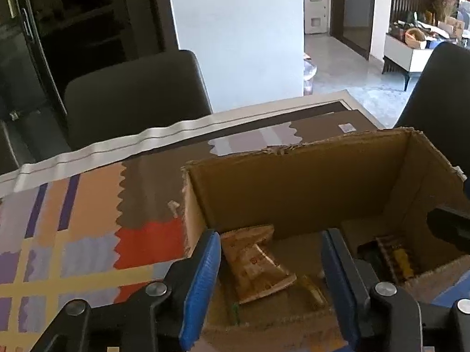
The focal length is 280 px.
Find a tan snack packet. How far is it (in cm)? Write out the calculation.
Position in the image: (255, 261)
Edges: (248, 227), (269, 295)
Size in pixels = √((269 - 248)² + (295 - 227)²) = 71 px
Physical size ≈ 7.4 cm
Distance = focal length × physical size / size in pixels = 280 × 7.4 / 71 = 29.2 cm
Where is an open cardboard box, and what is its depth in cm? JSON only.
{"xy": [297, 183], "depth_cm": 27.0}
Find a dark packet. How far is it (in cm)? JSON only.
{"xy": [393, 257], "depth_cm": 27.9}
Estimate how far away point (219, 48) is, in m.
1.186
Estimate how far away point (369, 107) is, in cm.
192.6
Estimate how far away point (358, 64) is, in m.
2.522
